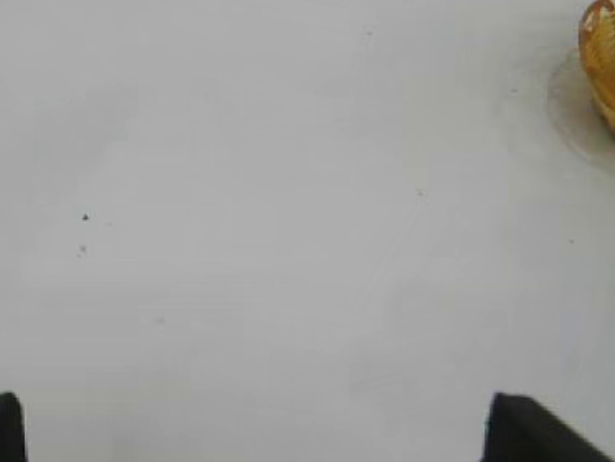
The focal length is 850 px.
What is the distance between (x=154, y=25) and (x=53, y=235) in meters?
0.165

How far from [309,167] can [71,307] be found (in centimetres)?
14.4

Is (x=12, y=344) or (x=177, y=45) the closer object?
(x=12, y=344)

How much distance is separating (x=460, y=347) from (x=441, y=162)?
113mm

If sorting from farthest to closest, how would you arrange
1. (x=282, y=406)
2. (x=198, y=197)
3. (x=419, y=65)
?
1. (x=419, y=65)
2. (x=198, y=197)
3. (x=282, y=406)

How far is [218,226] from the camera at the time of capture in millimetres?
424

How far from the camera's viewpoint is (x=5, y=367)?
1.213 ft

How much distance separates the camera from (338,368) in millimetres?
378

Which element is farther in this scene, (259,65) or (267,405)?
(259,65)

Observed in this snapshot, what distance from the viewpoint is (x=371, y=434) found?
359 mm

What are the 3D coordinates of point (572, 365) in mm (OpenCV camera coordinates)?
(117, 60, 384)

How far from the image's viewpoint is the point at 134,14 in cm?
52.3

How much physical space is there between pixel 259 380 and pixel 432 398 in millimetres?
75

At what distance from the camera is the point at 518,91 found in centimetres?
49.4

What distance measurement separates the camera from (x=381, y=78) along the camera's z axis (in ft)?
1.628

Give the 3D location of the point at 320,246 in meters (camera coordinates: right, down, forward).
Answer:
(0.006, 0.008, 0.420)

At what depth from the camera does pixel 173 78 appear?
0.489m

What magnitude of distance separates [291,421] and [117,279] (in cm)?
10.9

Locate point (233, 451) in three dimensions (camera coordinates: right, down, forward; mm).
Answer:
(-31, 92, 352)

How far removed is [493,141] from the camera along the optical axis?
0.469 meters

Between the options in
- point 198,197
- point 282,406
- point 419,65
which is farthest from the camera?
point 419,65

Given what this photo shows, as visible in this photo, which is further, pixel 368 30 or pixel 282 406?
pixel 368 30

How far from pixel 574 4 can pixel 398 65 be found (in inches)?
4.96
